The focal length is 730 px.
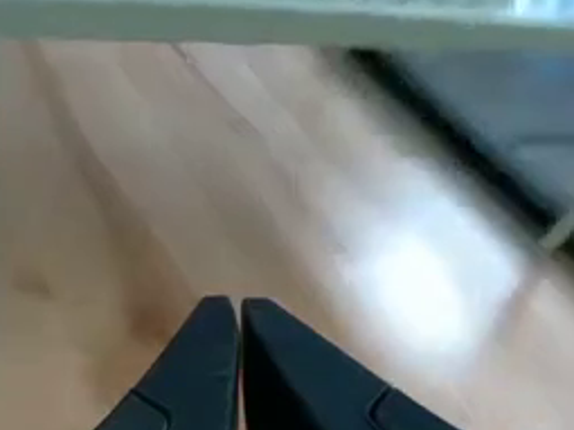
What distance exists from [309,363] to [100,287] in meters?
0.22

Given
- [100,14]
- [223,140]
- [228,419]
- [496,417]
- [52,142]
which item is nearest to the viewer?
[228,419]

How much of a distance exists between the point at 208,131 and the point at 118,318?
0.16 metres

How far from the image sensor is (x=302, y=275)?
0.34m

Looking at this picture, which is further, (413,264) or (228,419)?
(413,264)

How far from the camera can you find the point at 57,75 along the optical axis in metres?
0.41

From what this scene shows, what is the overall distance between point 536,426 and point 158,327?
156mm

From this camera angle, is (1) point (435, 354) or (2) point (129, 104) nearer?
(1) point (435, 354)

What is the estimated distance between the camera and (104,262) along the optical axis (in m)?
0.30

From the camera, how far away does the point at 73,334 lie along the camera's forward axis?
0.27 meters

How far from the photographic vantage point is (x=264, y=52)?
51.5 centimetres

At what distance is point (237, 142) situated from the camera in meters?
0.41

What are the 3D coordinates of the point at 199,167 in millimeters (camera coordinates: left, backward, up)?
(47, -380, 25)

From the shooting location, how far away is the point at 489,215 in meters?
0.42

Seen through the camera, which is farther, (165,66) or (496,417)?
(165,66)

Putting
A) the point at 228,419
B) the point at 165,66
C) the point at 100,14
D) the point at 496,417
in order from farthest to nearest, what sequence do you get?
the point at 165,66 > the point at 496,417 > the point at 100,14 > the point at 228,419

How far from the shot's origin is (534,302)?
14.70 inches

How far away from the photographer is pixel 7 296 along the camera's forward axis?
0.27m

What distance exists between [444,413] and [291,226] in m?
0.11

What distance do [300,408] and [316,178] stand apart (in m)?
0.33

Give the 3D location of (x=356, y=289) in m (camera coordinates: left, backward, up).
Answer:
(-0.030, -0.340, -0.034)

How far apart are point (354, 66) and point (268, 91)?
91mm

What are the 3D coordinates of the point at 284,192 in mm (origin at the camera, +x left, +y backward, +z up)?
(3, -384, 12)
